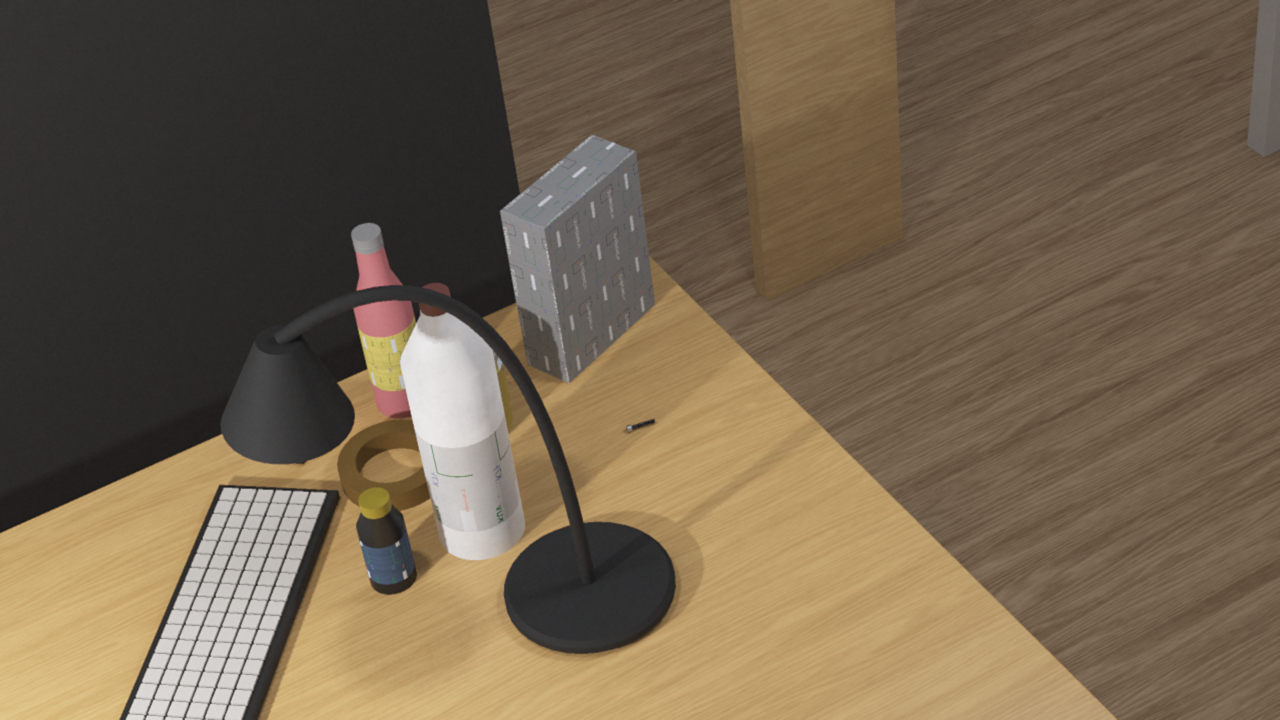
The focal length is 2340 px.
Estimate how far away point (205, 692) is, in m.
2.22
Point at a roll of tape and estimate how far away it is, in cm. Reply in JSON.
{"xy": [373, 446], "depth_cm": 246.3}
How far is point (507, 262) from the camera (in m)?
3.09
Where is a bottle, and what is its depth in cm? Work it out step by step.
Position in the image: (462, 435)
Opposite edges: (417, 438), (505, 420)
Span in the image = √((505 - 417)² + (438 - 420)²) = 90 px
Actual span ≈ 8.6 cm
Depth = focal length · actual span / span in the image = 2340 · 8.6 / 90 = 223.6 cm
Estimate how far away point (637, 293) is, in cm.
257.3
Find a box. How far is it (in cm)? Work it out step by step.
Position in the image: (579, 257)
Opposite edges: (564, 158), (597, 357)
Span in the image = √((597 - 564)² + (357 - 158)²) = 202 px
Actual span ≈ 22.7 cm
Depth = focal length · actual span / span in the image = 2340 · 22.7 / 202 = 263.0 cm
